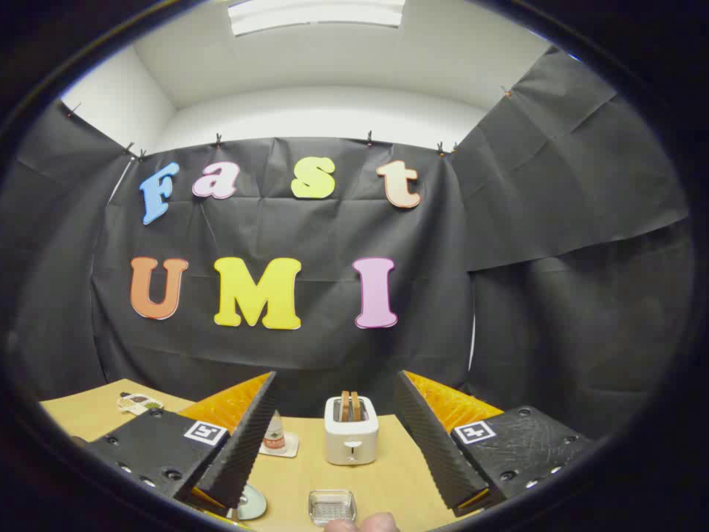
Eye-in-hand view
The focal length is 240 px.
camera to the small bottle at pixel (275, 434) distance pls
A) 39.1 centimeters
B) 139.0 centimeters
C) 91.0 centimeters
D) 59.6 centimeters
=> A) 39.1 centimeters
How far away from the viewer does the white toaster at pixel (350, 431) sit?
A) 69.9 centimeters
B) 126.6 centimeters
C) 38.6 centimeters
D) 229.2 centimeters
=> C) 38.6 centimeters
How far is the small bottle at pixel (275, 434) located from the white toaster at pixel (350, 431)?
A) 11.2 centimeters
B) 18.0 centimeters
C) 46.9 centimeters
D) 29.1 centimeters
=> B) 18.0 centimeters
please estimate depth for the spot at pixel (497, 335)
A) 426.0 centimeters
B) 230.5 centimeters
C) 67.5 centimeters
D) 124.7 centimeters
=> C) 67.5 centimeters
Looking at this photo, what's the depth of the spot at pixel (342, 275)?
A) 88.5 centimeters
B) 32.5 centimeters
C) 53.7 centimeters
=> A) 88.5 centimeters
How far into the scene is the spot at pixel (470, 280), counting from the camera?
A) 180.9 centimeters
B) 84.3 centimeters
C) 834.2 centimeters
D) 388.5 centimeters
=> B) 84.3 centimeters
How far does the spot at pixel (342, 275) sit from the spot at pixel (361, 295)?
A) 11.1 centimeters
B) 6.9 centimeters
=> A) 11.1 centimeters
What is the Euclidean distance between the spot at pixel (521, 176) and the spot at pixel (497, 335)?
A) 59.5 centimeters
B) 8.5 centimeters
C) 16.3 centimeters
D) 31.2 centimeters
=> A) 59.5 centimeters
